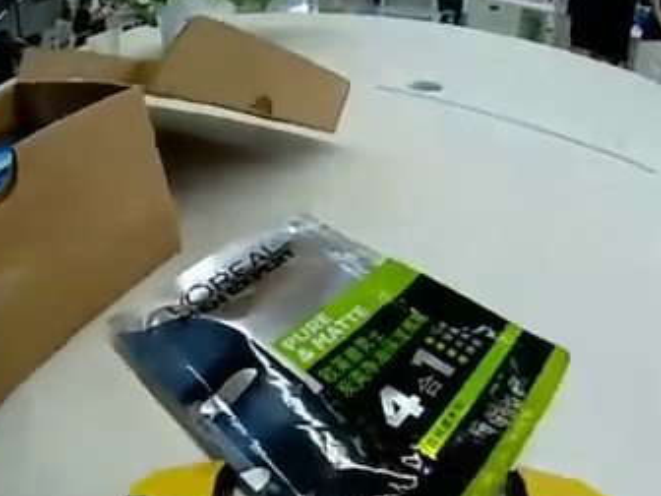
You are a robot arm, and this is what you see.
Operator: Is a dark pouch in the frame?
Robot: yep
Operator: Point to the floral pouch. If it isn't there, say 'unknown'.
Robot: unknown
